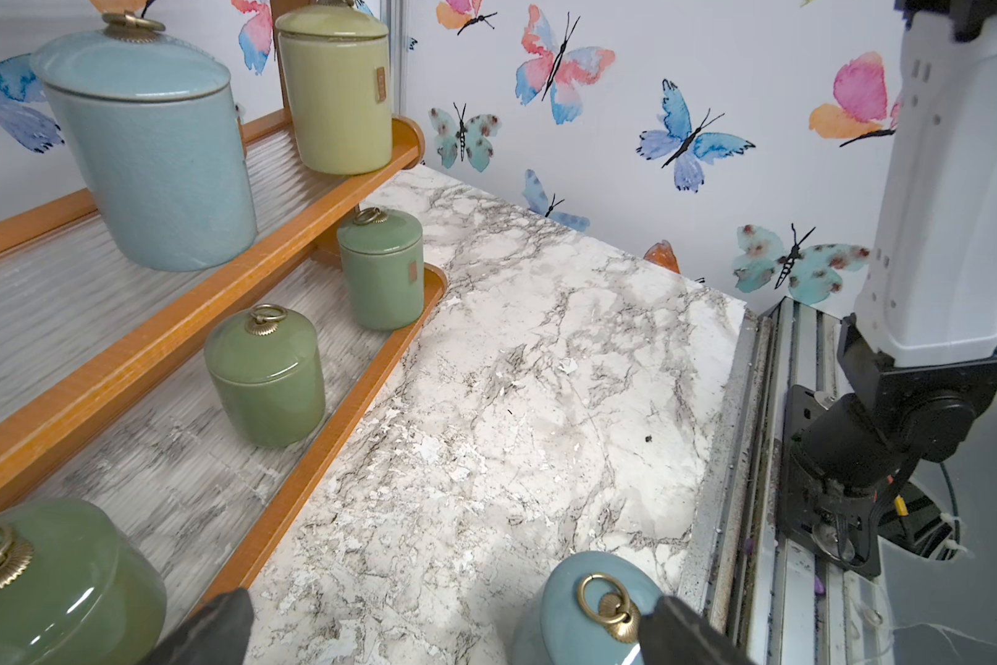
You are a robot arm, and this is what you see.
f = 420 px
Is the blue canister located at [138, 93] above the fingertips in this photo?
yep
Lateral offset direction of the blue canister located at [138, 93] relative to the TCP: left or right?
left
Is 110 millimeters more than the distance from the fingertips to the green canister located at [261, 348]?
nope
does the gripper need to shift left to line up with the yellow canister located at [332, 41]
yep
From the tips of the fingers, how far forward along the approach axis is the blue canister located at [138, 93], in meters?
0.147 meters
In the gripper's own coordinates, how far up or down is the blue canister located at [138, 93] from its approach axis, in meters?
up by 0.108 meters
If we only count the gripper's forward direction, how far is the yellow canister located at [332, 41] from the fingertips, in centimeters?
27.4 centimeters
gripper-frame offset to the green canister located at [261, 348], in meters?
left by 0.121 meters / down by 0.023 meters / forward by 0.193 meters
